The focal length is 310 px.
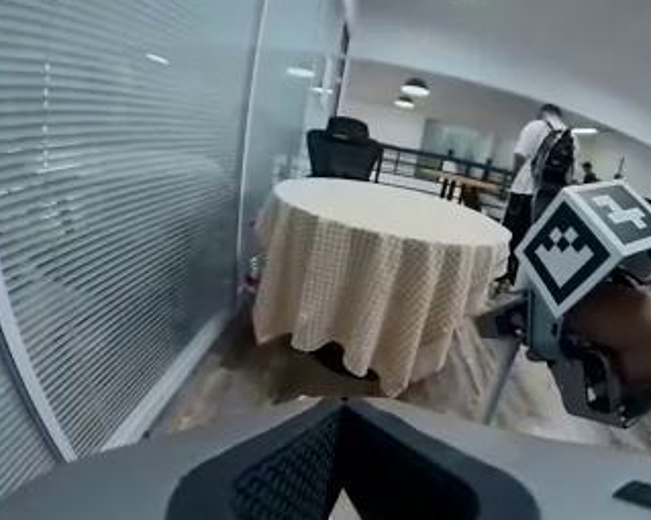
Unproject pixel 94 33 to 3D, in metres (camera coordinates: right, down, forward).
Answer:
(-0.473, -0.451, 0.455)

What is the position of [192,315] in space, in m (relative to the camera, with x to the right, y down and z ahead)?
(-0.546, 0.229, 1.217)

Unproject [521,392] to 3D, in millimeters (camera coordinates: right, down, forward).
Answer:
(949, 660, 1294)

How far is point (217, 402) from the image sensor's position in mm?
1101

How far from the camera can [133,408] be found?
88.9cm

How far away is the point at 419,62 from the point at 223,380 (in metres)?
4.336

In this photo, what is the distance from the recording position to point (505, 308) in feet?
0.825

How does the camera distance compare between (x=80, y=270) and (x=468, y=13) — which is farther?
(x=468, y=13)

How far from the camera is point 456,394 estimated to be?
1.276 m

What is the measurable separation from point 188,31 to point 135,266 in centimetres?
69.7

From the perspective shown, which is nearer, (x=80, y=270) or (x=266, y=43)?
(x=80, y=270)

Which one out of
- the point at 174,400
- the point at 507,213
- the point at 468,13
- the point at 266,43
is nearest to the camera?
the point at 174,400

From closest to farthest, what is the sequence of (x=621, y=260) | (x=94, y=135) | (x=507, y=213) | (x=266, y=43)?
1. (x=621, y=260)
2. (x=94, y=135)
3. (x=266, y=43)
4. (x=507, y=213)

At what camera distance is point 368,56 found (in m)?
3.702

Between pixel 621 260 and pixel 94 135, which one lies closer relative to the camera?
pixel 621 260

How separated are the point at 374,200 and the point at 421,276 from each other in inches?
19.19

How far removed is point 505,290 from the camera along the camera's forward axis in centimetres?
240.0

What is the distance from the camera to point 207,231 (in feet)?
3.912

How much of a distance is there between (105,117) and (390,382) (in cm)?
111.7

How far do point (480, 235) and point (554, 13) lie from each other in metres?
4.247

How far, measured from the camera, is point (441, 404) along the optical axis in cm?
121.3

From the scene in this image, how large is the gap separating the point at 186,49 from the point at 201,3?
0.525 ft

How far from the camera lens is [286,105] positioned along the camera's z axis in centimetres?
175.2
